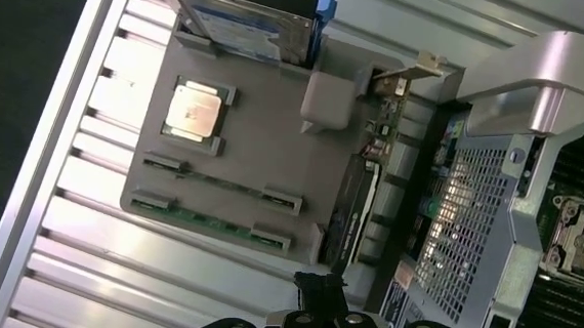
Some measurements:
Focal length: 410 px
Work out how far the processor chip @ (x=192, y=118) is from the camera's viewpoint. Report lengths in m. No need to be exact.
0.36 m
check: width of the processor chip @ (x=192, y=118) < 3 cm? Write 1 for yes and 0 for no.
0
